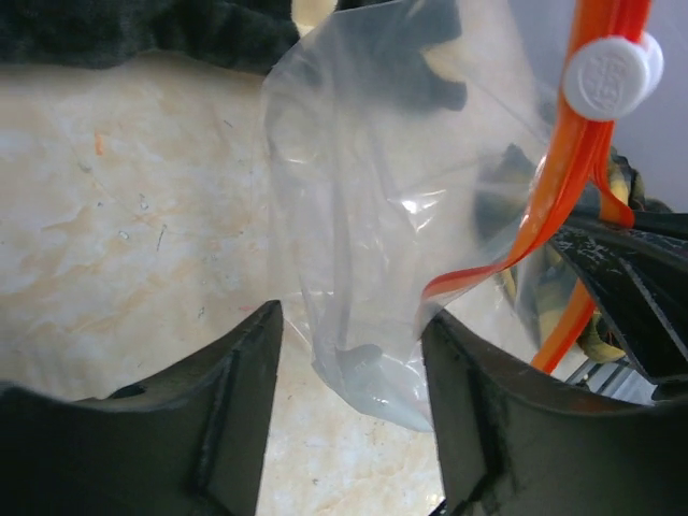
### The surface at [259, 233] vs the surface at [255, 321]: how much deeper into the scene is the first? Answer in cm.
about 19.4 centimeters

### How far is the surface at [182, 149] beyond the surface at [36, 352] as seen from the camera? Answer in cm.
about 6.9 centimeters

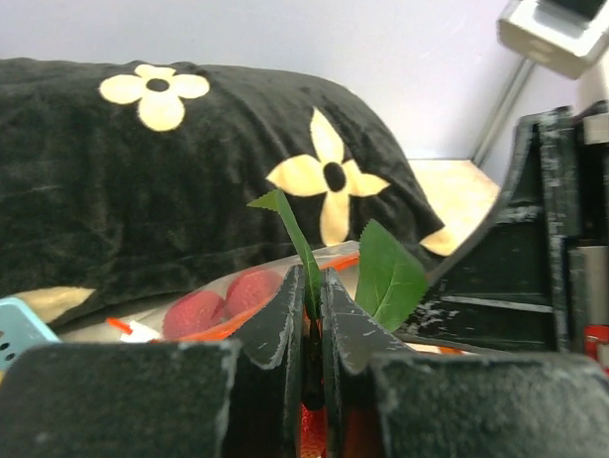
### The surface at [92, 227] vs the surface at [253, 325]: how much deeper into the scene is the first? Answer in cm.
about 23.9 centimeters

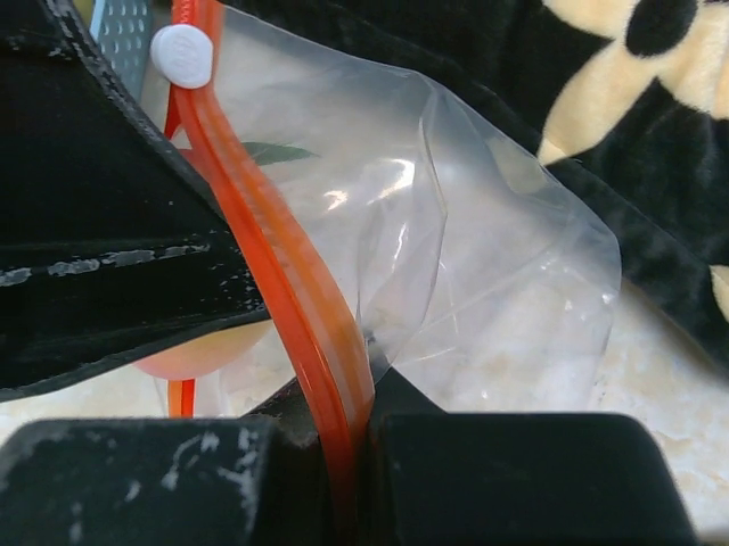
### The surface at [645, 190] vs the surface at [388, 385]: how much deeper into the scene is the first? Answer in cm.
about 16.6 centimeters

